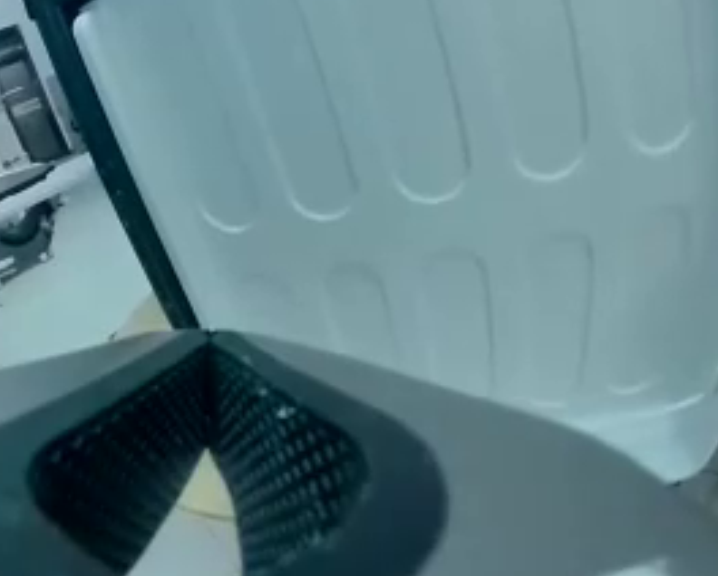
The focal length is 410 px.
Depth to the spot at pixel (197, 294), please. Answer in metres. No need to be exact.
It's about 0.33m away.
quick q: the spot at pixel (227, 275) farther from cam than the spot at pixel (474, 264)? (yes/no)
yes
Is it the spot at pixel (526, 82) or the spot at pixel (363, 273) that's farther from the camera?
The more distant is the spot at pixel (363, 273).
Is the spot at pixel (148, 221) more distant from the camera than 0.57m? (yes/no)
no
